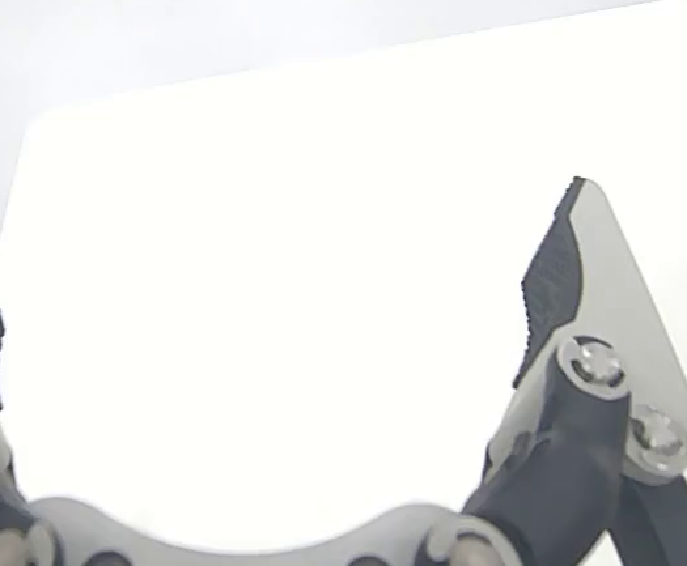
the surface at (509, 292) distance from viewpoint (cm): 35
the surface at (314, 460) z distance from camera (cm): 32
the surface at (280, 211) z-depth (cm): 39
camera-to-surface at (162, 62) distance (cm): 142
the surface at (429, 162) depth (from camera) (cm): 40
